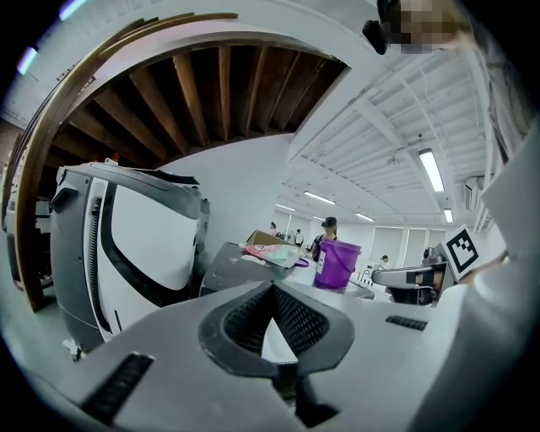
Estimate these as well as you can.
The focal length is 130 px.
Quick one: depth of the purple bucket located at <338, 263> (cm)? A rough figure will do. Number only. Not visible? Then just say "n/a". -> 40
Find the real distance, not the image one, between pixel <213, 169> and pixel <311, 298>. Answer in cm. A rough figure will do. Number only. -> 162
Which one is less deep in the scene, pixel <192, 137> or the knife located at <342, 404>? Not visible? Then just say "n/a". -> n/a
